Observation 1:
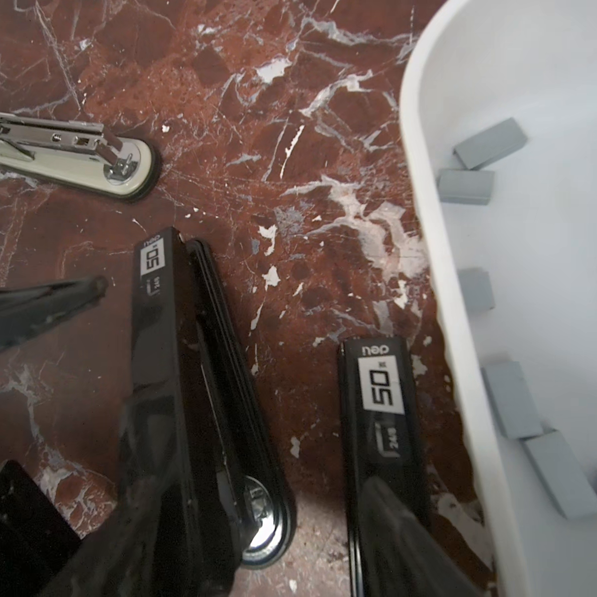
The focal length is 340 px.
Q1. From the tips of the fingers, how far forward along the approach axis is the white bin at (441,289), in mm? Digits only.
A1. 24

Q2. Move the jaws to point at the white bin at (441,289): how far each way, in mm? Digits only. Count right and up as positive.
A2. (53, 47)

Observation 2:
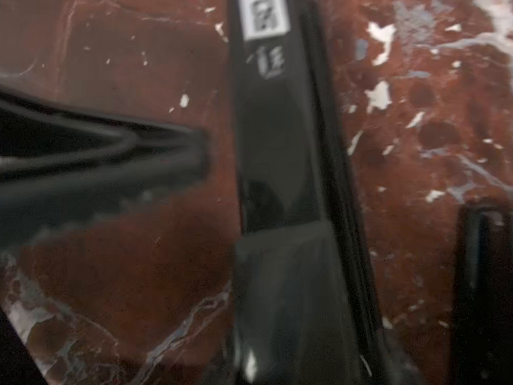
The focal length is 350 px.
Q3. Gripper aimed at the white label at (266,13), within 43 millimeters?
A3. No

